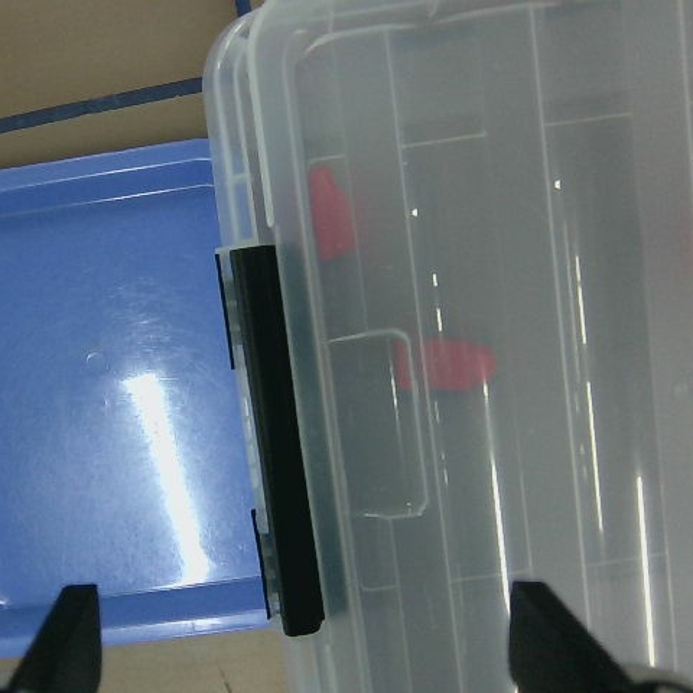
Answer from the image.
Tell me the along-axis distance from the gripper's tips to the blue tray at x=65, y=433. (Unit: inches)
Approx. 12.6 inches.

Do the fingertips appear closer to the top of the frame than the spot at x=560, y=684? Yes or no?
Yes.

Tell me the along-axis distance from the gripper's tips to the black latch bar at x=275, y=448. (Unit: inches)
Approx. 5.6 inches.

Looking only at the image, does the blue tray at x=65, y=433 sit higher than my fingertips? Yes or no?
Yes.

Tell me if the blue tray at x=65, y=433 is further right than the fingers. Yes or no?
no

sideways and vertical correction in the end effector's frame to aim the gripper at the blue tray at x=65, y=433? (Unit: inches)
Left by 5.9 inches, down by 1.5 inches.

